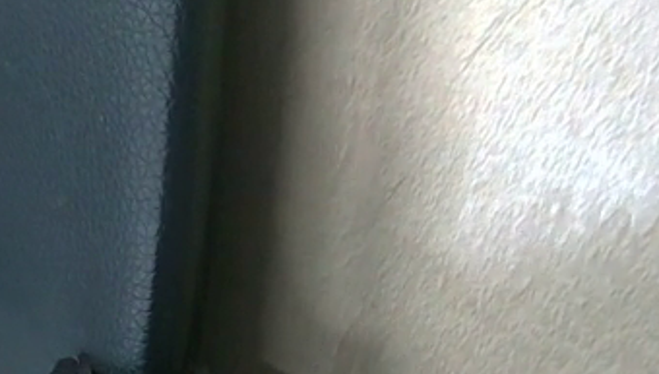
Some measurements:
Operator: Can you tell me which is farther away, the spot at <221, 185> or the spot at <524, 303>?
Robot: the spot at <221, 185>
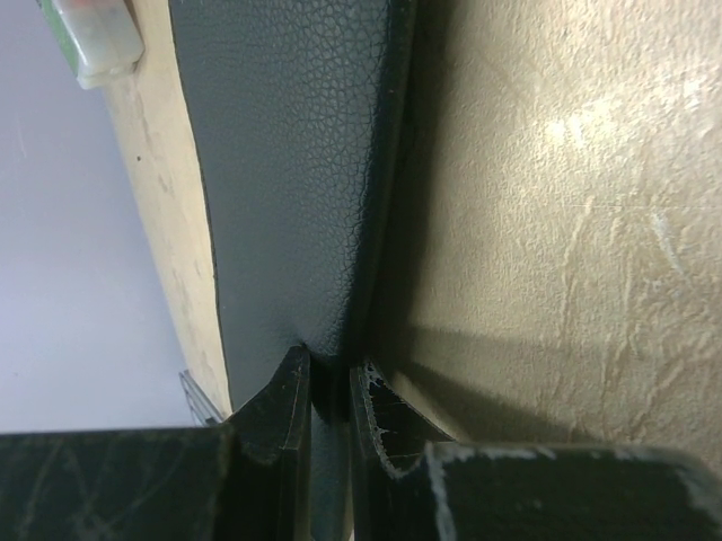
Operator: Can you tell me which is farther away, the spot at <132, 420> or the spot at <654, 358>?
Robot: the spot at <132, 420>
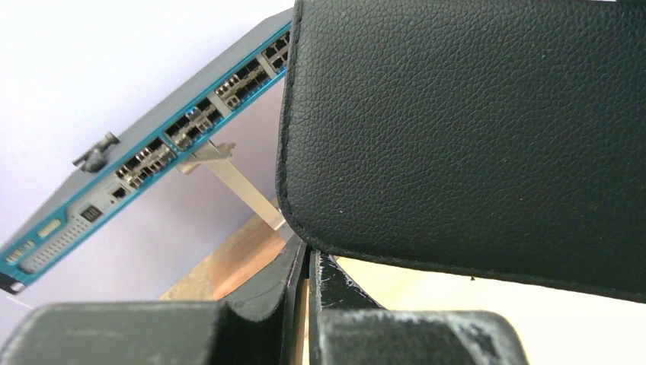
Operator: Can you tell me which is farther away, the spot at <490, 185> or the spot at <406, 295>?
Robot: the spot at <406, 295>
